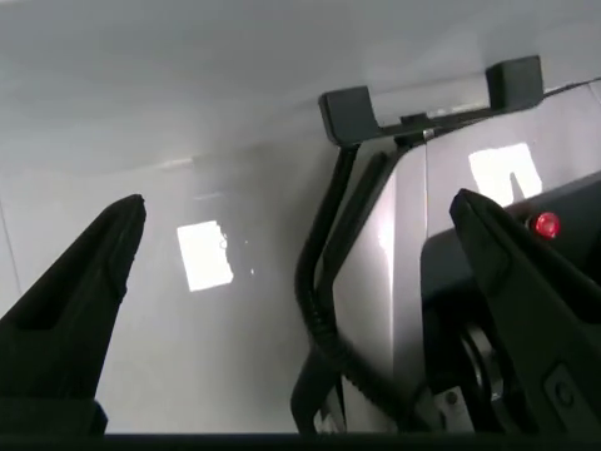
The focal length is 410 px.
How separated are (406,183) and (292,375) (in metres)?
0.384

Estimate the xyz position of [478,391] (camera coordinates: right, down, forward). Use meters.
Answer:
(0.194, 0.182, 0.460)

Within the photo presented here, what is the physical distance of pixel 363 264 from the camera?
1.328 feet

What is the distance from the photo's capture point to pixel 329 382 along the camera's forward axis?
0.426m

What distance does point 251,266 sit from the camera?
1.990 feet

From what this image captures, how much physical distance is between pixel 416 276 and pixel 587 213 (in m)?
0.194

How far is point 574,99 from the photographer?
43.2cm

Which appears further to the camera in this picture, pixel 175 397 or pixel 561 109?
pixel 175 397

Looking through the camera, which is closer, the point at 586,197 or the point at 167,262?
the point at 586,197

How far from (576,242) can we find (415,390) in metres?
0.227

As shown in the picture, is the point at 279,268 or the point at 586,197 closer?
the point at 586,197

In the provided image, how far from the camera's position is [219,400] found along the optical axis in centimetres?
63.4

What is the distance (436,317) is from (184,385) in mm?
392

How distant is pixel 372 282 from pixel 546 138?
227 millimetres

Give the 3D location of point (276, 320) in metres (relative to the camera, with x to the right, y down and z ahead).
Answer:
(-0.039, 0.145, 0.625)

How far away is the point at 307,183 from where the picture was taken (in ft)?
1.966

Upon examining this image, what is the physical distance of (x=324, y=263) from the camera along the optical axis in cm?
44.8

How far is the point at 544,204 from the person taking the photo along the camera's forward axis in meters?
0.427

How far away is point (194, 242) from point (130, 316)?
0.494 feet

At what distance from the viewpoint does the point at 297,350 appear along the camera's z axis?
0.639m

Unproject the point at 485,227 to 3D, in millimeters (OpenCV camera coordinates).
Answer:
(49, 1, 113)
